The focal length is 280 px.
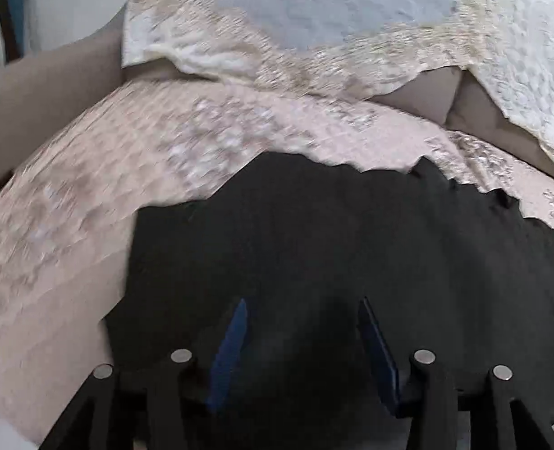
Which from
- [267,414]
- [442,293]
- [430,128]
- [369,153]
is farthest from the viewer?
[430,128]

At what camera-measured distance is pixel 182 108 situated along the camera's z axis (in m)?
0.358

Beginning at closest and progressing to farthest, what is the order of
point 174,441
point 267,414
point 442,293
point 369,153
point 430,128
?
point 174,441 < point 267,414 < point 442,293 < point 369,153 < point 430,128

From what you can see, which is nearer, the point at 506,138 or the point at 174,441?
the point at 174,441

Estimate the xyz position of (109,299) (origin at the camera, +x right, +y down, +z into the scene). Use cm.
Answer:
(-11.3, 4.8, 15.6)

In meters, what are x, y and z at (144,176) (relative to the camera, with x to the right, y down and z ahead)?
(-0.130, -0.046, 0.245)

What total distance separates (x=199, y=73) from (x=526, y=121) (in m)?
0.690

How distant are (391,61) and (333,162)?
0.919ft

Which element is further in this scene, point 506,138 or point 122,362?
point 506,138

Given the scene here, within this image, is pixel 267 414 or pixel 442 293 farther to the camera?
pixel 442 293

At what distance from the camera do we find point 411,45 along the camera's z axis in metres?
0.381

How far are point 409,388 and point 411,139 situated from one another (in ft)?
1.367

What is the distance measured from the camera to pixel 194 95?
1.306ft

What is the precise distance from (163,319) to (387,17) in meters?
0.538

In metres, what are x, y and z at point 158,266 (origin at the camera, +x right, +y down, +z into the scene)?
(-0.072, 0.024, 0.156)

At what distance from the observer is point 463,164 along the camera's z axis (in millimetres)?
387

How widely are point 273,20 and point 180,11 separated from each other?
184mm

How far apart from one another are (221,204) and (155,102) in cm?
29.2

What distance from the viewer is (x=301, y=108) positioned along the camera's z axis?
40.0 cm

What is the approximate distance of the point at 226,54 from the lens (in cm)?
42.0

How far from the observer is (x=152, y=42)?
0.412 m

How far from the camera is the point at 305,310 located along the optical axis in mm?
141

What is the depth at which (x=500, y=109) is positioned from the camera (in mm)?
416
